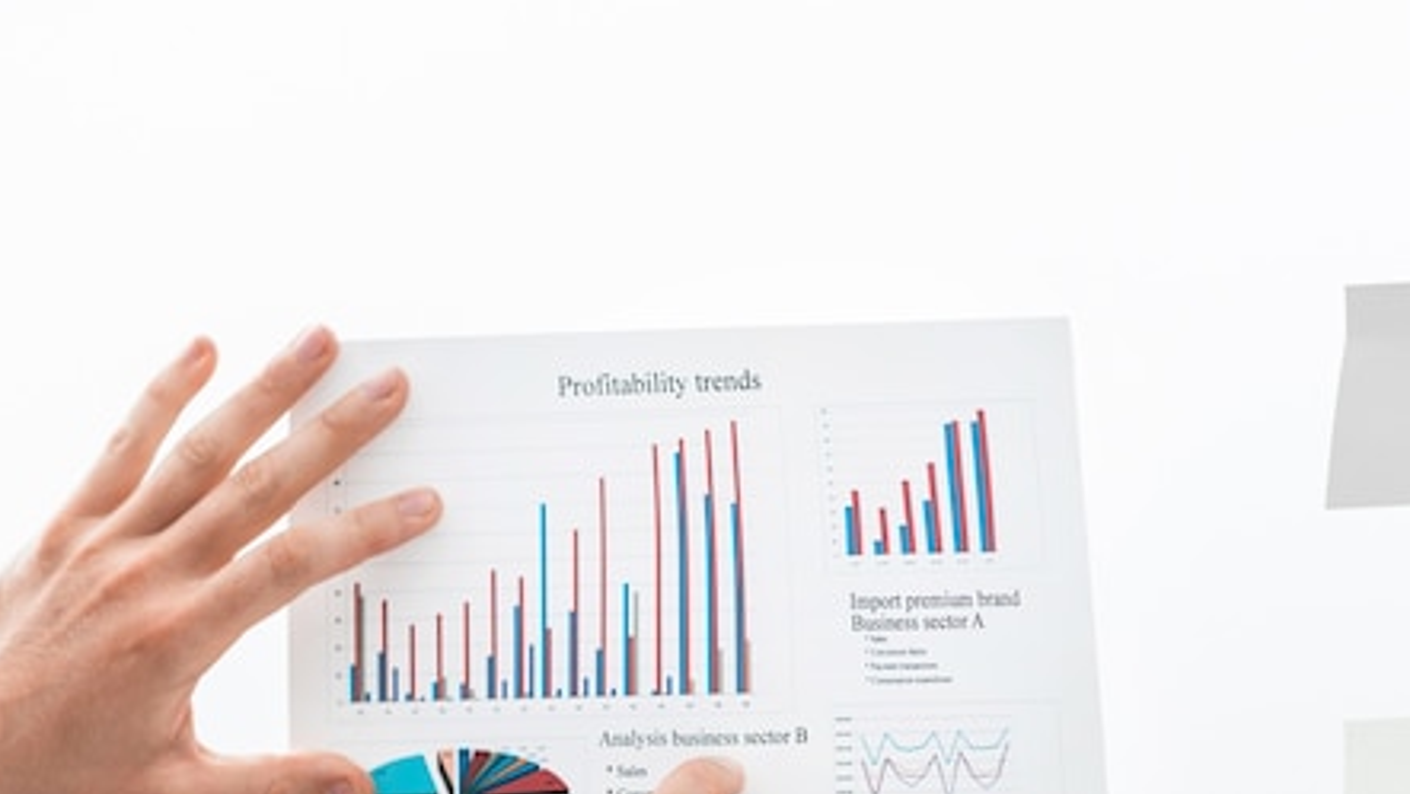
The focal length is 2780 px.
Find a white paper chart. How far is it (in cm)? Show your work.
Position in the image: (712, 632)
Edge pixels: (291, 677), (1089, 601)
Span in the image = √((1089 − 291)² + (677 − 601)²) = 802 px
Physical span ≈ 24.9 cm
Depth = focal length × physical span / span in the image = 2780 × 24.9 / 802 = 86.3 cm
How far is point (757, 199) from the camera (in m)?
0.957
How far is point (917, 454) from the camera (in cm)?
86.5
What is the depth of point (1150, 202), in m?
0.942
